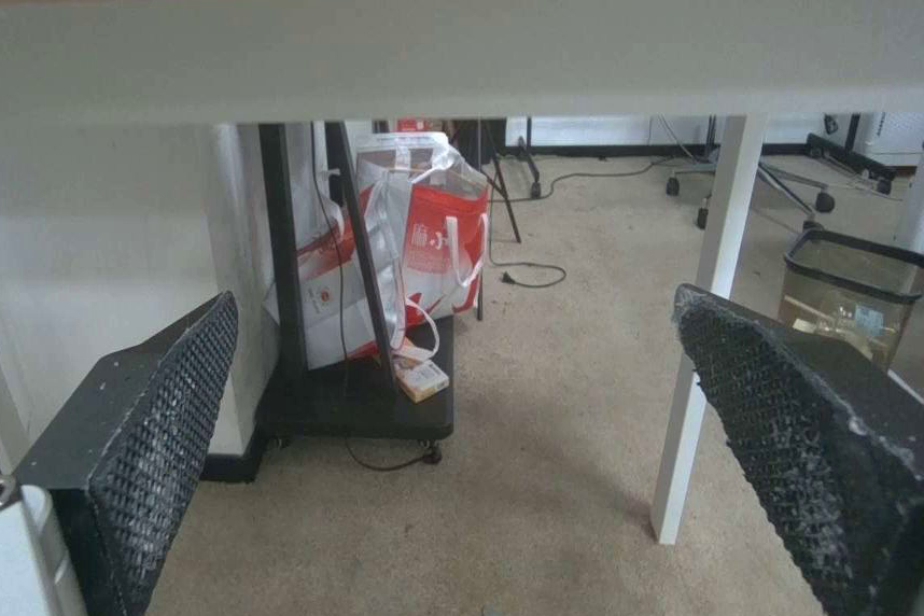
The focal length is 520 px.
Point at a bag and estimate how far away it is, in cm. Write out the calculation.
Position in the image: (437, 197)
Edge pixels: (393, 233), (488, 195)
Size in pixels = sqrt((488 - 393)^2 + (233 - 195)^2) = 102 px
Actual size: about 23.0 cm
Distance = focal length * actual size / size in pixels = 520 * 23.0 / 102 = 117.3 cm
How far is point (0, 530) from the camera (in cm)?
6.2
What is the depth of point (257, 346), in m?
1.072
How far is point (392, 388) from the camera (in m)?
1.100
